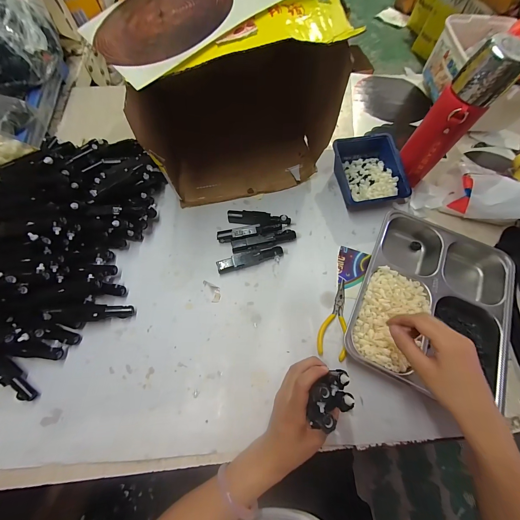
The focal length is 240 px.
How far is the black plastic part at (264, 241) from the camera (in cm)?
44.9
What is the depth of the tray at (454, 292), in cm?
39.1
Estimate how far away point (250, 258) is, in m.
0.432
